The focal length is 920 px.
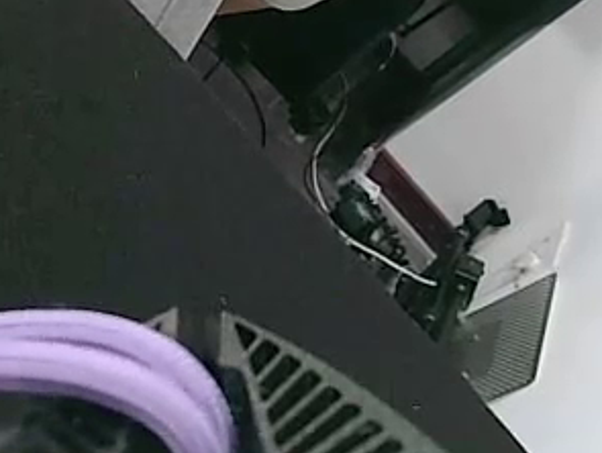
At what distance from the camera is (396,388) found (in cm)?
48.7

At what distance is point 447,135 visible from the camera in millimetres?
1596

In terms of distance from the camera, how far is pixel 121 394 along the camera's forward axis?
10.3 centimetres

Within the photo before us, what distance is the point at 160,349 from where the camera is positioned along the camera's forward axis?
0.111 m

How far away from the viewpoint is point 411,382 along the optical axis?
0.496 m

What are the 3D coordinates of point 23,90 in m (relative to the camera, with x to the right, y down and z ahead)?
(-0.125, -0.061, 0.411)

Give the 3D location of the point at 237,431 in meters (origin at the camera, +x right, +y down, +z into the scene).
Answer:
(-0.008, 0.025, 0.113)

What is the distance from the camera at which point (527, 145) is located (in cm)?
152.6

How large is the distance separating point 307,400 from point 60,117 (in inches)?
13.23

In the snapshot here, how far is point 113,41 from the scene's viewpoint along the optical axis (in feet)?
1.532

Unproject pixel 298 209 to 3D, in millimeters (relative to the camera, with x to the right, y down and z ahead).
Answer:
(-1, -9, 504)

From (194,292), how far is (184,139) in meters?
0.088

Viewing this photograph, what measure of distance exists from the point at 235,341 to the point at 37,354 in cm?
2.8

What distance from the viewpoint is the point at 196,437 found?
0.346 ft

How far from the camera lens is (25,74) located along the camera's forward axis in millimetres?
416

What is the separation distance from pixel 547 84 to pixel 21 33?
120.7 cm

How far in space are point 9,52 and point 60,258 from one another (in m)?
0.105
